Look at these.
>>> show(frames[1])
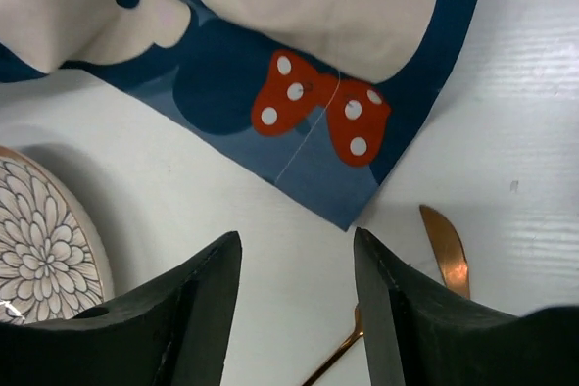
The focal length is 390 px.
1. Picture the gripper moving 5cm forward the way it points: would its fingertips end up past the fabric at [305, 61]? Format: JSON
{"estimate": false}
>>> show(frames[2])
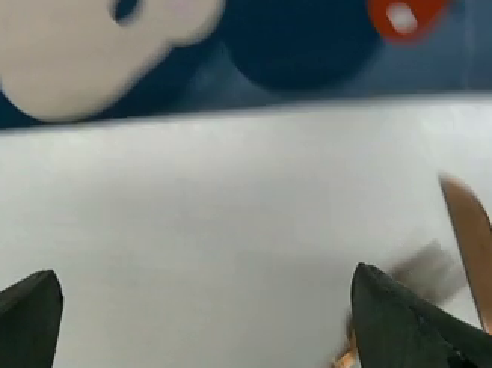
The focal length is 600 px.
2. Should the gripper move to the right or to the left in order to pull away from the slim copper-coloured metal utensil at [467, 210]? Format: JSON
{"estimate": "left"}
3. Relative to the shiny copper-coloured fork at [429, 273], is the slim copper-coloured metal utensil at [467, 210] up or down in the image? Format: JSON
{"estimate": "up"}
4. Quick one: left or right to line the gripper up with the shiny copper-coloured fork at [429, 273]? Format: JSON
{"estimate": "right"}
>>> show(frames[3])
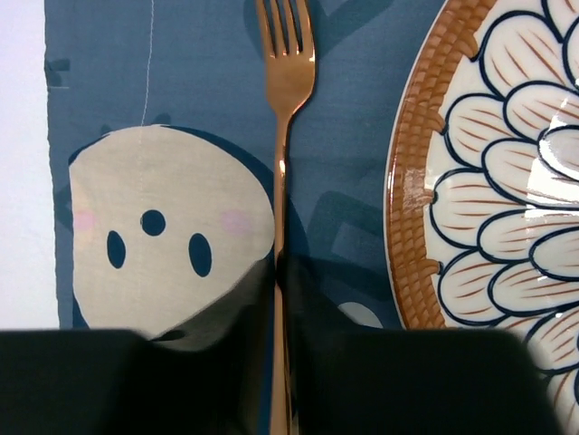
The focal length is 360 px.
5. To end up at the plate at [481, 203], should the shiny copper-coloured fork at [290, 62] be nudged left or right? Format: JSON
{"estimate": "right"}
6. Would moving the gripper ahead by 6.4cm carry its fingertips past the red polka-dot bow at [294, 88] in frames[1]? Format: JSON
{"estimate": false}
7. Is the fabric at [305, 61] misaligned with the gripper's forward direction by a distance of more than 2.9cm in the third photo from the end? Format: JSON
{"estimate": false}
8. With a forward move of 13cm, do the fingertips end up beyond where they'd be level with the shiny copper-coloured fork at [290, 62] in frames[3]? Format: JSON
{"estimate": true}
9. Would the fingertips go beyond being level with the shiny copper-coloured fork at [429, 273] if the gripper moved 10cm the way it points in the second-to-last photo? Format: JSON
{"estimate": true}
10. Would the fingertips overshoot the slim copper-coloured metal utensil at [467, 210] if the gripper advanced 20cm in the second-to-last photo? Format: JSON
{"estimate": true}
